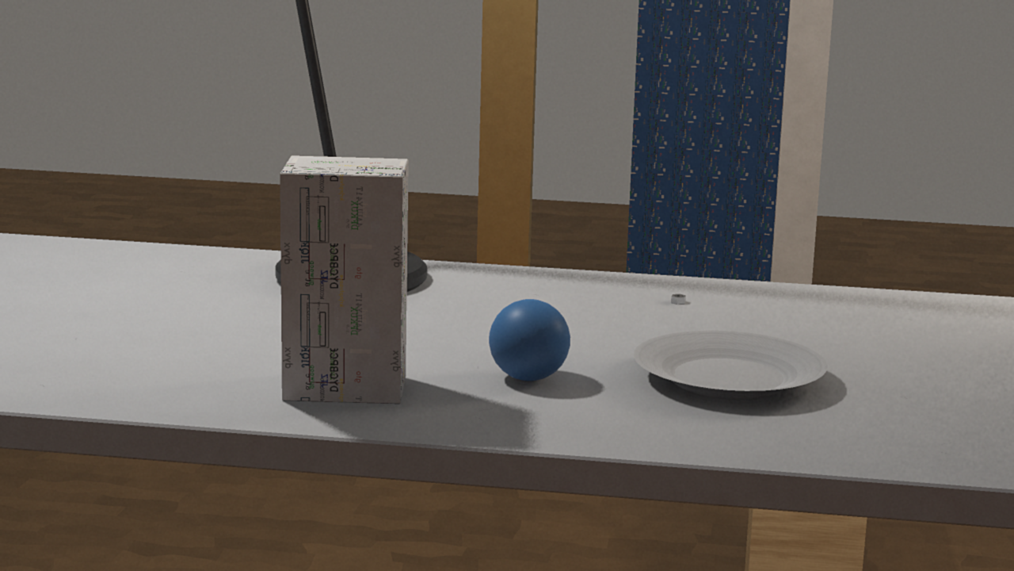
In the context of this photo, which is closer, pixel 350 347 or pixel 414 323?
pixel 350 347

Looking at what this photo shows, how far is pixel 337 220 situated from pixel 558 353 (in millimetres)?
213

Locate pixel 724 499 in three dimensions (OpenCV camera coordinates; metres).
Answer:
(0.157, 0.154, 1.266)

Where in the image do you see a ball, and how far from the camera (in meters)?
(529,339), 1.397 meters

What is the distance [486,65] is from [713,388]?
2.543m

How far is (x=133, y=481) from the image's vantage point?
3.564 metres

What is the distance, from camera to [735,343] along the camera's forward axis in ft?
4.943

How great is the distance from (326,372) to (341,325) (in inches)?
1.58

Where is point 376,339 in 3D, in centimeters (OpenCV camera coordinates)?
(-10.1, 4.2, 135.8)

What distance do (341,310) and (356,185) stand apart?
0.100m

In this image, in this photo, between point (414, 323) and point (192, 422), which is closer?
point (192, 422)

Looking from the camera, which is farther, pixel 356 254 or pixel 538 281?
pixel 538 281

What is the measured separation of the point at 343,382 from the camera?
53.84 inches

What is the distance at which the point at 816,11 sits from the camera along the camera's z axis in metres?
2.983

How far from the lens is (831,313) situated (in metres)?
1.647

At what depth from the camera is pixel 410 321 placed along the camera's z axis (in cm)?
158.6

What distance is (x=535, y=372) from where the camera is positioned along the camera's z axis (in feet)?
4.624

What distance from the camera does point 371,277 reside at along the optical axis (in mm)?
1344
